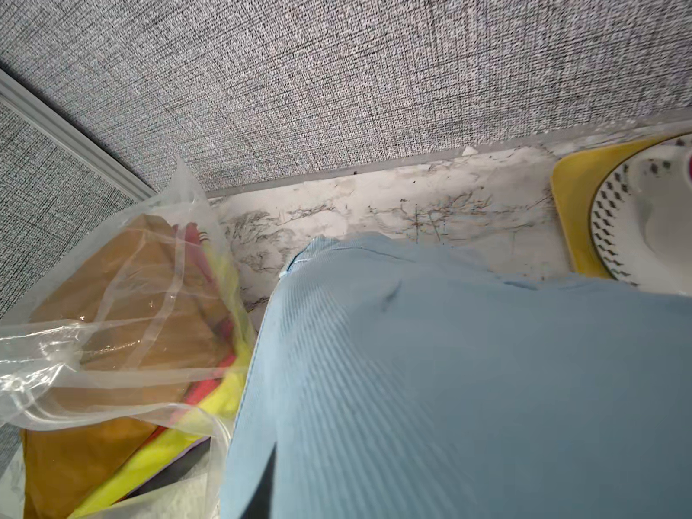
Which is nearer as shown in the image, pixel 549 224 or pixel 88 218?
pixel 549 224

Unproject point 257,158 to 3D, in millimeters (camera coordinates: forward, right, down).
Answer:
(557, -176, -187)

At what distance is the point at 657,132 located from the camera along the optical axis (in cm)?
34.6

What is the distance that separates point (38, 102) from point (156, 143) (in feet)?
0.884

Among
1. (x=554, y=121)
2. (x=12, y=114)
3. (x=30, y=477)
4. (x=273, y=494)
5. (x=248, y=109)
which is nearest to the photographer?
(x=273, y=494)

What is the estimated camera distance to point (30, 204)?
58.8cm

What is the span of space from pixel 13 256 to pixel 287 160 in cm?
61.9

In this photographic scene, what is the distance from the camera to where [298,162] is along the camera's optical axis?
54.4 cm

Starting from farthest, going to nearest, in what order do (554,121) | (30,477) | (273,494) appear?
(554,121) > (30,477) > (273,494)

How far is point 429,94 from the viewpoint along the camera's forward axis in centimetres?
38.8

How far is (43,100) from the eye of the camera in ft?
1.909

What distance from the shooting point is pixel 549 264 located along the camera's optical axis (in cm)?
34.1

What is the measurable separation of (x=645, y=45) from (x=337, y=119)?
341mm

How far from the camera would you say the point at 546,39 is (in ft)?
1.030

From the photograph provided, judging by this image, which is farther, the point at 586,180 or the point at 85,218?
the point at 85,218

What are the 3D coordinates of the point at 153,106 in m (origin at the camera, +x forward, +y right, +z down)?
(0.516, -0.365, -0.269)

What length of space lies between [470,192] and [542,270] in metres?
0.140

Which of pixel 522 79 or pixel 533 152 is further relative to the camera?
pixel 533 152

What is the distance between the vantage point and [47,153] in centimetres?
61.2

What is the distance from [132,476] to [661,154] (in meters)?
0.610

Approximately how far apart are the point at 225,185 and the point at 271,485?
668 mm

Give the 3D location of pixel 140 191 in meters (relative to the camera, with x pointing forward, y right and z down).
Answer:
(0.746, -0.561, -0.172)

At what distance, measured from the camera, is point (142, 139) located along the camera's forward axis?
23.26 inches
